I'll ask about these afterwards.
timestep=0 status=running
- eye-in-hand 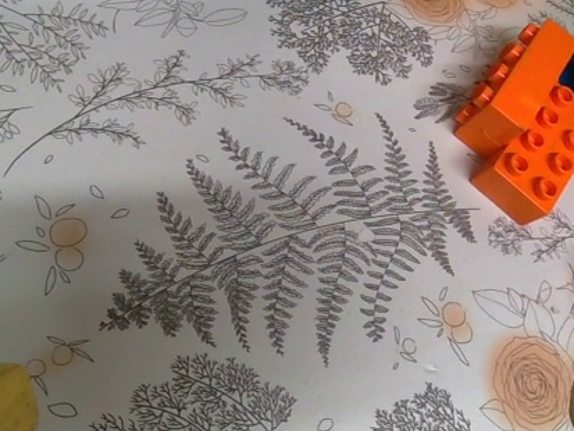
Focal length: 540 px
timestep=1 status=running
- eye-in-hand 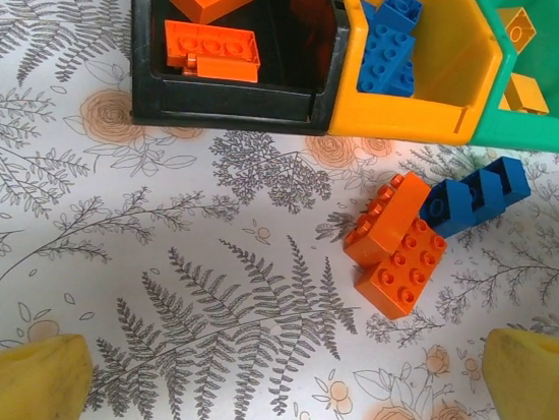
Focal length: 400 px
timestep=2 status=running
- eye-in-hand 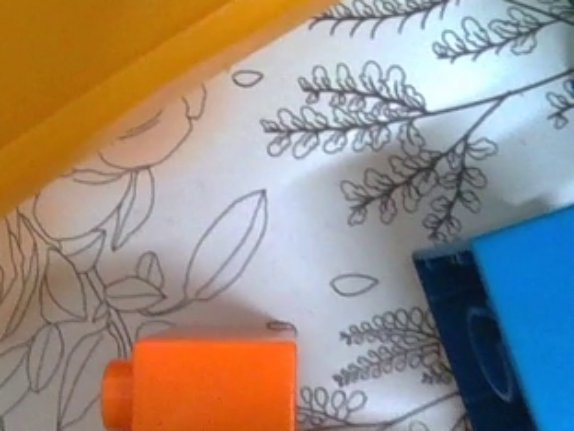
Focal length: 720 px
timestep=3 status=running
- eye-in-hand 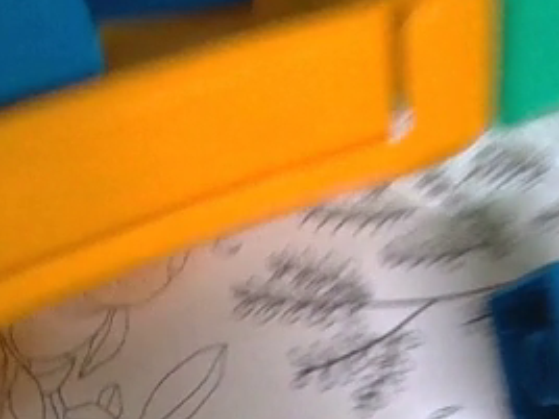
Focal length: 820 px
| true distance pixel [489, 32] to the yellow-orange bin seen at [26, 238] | 3 inches |
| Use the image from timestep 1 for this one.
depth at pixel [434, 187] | 11 inches |
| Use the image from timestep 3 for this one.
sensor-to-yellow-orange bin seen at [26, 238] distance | 4 inches |
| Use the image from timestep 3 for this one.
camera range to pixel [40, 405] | 6 inches |
